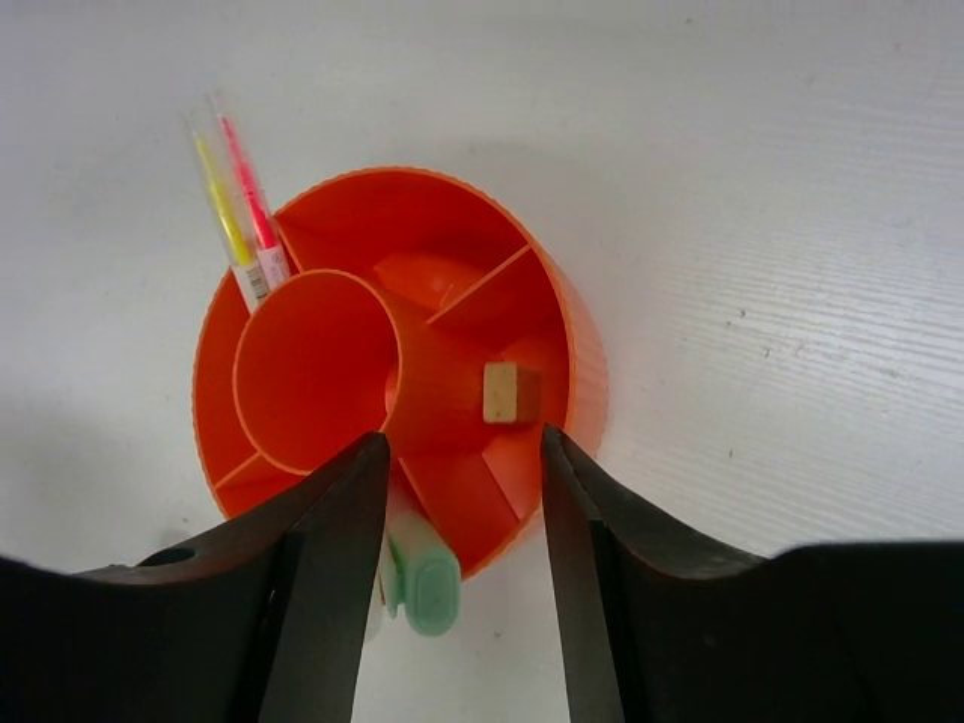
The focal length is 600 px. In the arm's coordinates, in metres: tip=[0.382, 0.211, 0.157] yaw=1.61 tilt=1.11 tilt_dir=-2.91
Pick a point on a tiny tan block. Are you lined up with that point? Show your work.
Tiny tan block: at (509, 387)
Where the gripper would land if lowered straight down: (578, 461)
Error right in the image ≈ -0.010 m
Error up in the image ≈ 0.024 m
Image right, in the arm's axes = (cos(yaw), sin(yaw)) = (cos(1.61), sin(1.61)) = (-0.039, 0.999)
Image up, in the arm's axes = (-sin(yaw), cos(yaw)) = (-0.999, -0.039)
Move = error right · image right + error up · image up = -0.010 · (-0.039, 0.999) + 0.024 · (-0.999, -0.039) = (-0.024, -0.011) m
Goal = tip + move = (0.382, 0.211) + (-0.024, -0.011) = (0.358, 0.200) m
Distance to move = √((-0.024)² + (-0.011)²) = 0.026 m
Lined up (within 0.02 m)? 0.026 ≥ 0.02, so no
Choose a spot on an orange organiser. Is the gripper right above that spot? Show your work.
Orange organiser: at (424, 324)
Where the gripper would land if lowered straight down: (578, 461)
Error right in the image ≈ -0.022 m
Error up in the image ≈ 0.039 m
Image right, in the arm's axes = (cos(yaw), sin(yaw)) = (cos(1.61), sin(1.61)) = (-0.039, 0.999)
Image up, in the arm's axes = (-sin(yaw), cos(yaw)) = (-0.999, -0.039)
Move = error right · image right + error up · image up = -0.022 · (-0.039, 0.999) + 0.039 · (-0.999, -0.039) = (-0.038, -0.023) m
Goal = tip + move = (0.382, 0.211) + (-0.038, -0.023) = (0.344, 0.188) m
Distance to move = √((-0.038)² + (-0.023)²) = 0.044 m
Lined up (within 0.02 m)? 0.044 ≥ 0.02, so no
